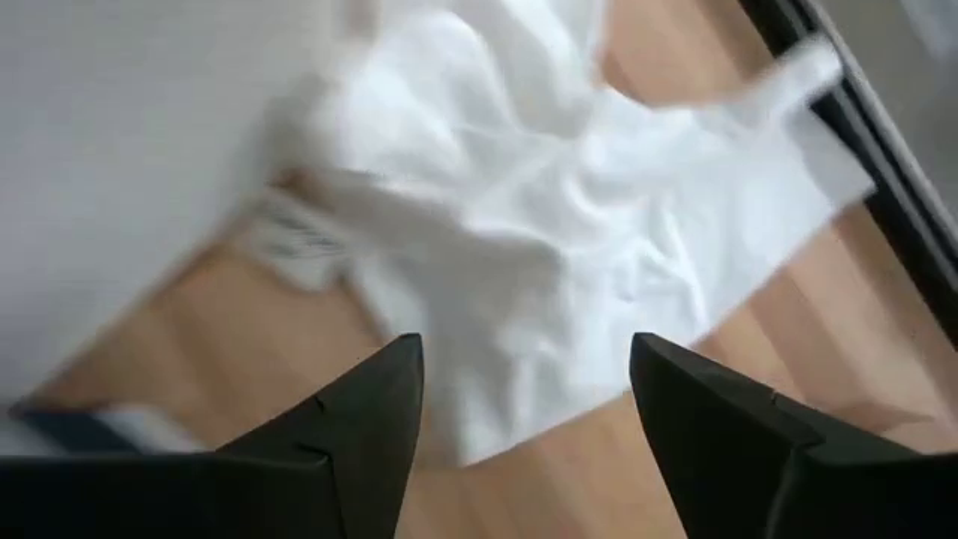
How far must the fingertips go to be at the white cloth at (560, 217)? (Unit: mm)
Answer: Roughly 168 mm
